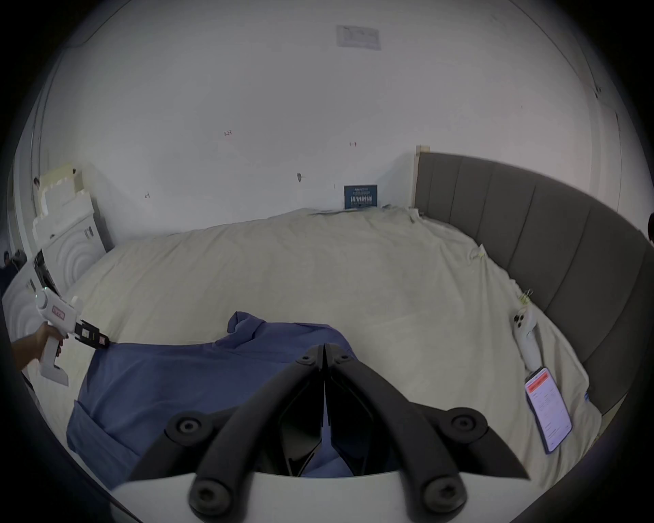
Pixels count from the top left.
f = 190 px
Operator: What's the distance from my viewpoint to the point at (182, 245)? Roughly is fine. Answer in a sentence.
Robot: Seen from the camera, the point at (182, 245) lies at a depth of 699 millimetres.
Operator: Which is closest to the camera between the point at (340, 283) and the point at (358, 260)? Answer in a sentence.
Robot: In the comparison between the point at (340, 283) and the point at (358, 260), the closer to the camera is the point at (340, 283).
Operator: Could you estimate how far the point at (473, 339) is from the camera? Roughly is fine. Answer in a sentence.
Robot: In camera coordinates, the point at (473, 339) has a depth of 259 millimetres.
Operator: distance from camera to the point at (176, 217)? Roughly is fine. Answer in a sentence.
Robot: The camera sees the point at (176, 217) at a depth of 910 millimetres.
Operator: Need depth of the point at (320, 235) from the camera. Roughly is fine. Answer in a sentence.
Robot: The point at (320, 235) is at a depth of 657 millimetres.
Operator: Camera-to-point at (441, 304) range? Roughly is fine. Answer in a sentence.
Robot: The z-distance from the camera to the point at (441, 304) is 339 millimetres.
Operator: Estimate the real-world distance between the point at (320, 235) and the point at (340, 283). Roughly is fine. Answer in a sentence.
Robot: The actual distance between the point at (320, 235) and the point at (340, 283) is close to 272 millimetres.
